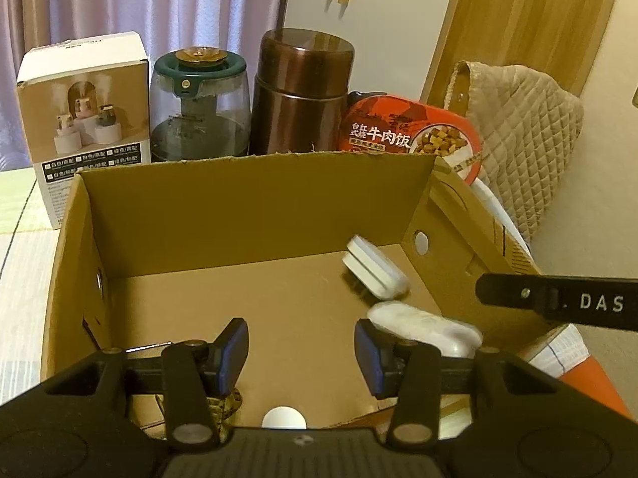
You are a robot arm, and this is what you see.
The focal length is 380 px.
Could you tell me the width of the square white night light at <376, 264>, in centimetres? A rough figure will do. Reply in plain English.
Width-wise, the square white night light at <376, 264> comes in at 3 centimetres.
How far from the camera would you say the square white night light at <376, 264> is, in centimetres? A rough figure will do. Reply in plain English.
From where the picture was taken, the square white night light at <376, 264> is about 34 centimetres away.
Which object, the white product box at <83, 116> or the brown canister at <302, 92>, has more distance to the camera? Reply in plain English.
As for the white product box at <83, 116> and the brown canister at <302, 92>, the farther away is the brown canister.
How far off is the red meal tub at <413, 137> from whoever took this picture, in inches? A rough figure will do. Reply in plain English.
The camera is separated from the red meal tub at <413, 137> by 19 inches.
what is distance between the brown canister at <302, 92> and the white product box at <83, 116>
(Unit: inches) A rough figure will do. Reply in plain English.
The estimated distance from the white product box at <83, 116> to the brown canister at <302, 92> is 9 inches.
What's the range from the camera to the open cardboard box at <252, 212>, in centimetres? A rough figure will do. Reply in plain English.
In camera coordinates, the open cardboard box at <252, 212> has a depth of 33 centimetres.
